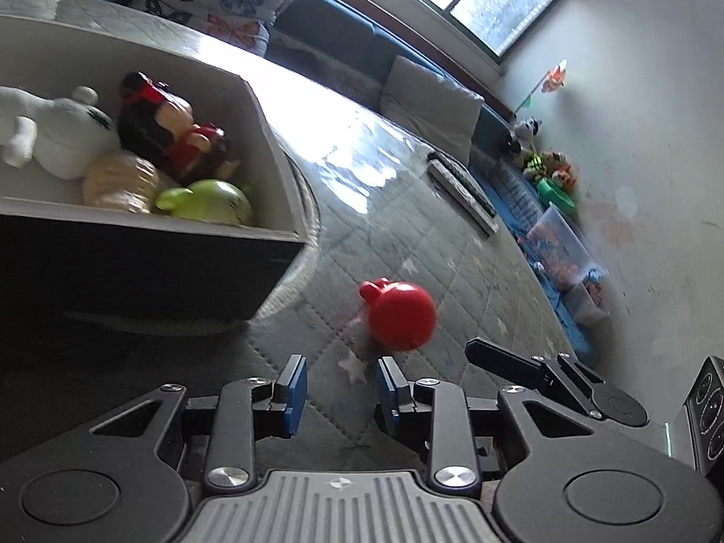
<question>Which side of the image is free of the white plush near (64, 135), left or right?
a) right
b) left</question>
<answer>a)</answer>
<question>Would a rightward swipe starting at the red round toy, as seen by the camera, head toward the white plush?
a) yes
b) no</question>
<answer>b)</answer>
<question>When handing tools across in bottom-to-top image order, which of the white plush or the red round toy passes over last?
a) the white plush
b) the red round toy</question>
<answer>a)</answer>
